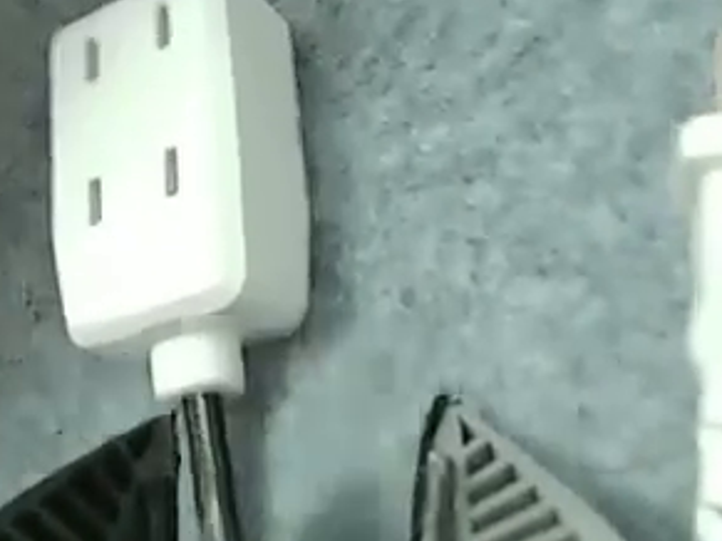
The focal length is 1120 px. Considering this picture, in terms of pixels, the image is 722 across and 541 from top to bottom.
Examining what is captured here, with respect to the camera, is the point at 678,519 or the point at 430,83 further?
the point at 430,83

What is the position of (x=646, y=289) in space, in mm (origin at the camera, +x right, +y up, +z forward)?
(27, -2, 114)

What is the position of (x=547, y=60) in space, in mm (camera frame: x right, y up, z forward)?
(20, 23, 126)

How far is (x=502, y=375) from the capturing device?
0.118m

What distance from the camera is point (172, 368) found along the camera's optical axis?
0.126 meters

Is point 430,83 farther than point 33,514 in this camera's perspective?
Yes

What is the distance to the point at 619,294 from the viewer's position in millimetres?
115

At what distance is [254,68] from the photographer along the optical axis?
0.440 feet

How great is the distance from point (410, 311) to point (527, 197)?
17 millimetres

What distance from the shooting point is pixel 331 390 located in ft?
0.413

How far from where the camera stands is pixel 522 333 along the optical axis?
11.8 cm

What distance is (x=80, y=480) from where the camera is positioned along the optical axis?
109 millimetres

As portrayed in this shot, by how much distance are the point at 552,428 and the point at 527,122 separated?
0.109ft

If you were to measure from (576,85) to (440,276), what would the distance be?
25mm

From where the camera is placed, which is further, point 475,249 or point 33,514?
point 475,249

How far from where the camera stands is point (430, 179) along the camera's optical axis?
0.420 ft

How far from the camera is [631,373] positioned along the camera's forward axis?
0.112 m

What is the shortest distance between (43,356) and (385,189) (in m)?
0.053

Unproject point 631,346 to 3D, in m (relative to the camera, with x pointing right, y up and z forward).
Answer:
(0.026, -0.007, 0.113)

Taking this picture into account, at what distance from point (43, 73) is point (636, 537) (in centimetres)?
10.9
